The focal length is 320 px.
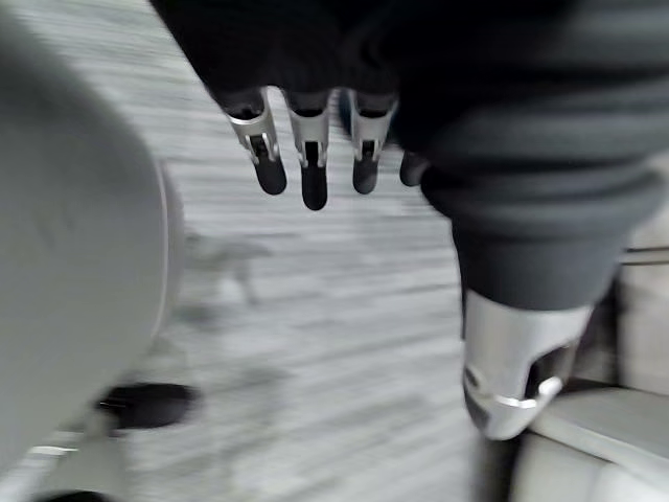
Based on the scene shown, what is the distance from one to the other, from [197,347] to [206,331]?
0.03m

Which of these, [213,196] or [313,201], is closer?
[313,201]

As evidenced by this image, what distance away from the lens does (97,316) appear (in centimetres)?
16.2

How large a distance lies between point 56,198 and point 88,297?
0.160ft

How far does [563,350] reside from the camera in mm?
62

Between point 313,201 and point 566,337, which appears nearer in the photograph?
point 566,337

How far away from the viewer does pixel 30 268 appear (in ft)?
0.43

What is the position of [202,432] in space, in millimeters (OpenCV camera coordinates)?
(-231, 280, 510)

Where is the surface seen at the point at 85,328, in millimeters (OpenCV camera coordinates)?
(-131, 35, 158)

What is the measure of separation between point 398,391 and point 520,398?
67.3cm

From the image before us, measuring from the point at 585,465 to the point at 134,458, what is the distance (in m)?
0.76

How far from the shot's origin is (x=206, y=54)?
0.07 metres

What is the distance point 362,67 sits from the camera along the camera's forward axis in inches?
2.29

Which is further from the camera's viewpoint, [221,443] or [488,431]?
[221,443]

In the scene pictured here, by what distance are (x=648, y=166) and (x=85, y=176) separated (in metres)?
0.20

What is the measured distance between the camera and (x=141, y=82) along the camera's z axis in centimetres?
49.3

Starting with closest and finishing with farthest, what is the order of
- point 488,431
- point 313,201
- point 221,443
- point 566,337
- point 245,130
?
1. point 566,337
2. point 488,431
3. point 245,130
4. point 313,201
5. point 221,443

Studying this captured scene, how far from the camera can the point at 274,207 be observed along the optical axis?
581 mm

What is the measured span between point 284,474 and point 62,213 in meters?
0.59

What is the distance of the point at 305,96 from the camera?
0.11m

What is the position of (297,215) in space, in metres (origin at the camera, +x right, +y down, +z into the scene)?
(-0.091, -0.084, 0.601)

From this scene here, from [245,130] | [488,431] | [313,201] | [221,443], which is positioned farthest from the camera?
[221,443]

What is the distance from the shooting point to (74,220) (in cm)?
14.7
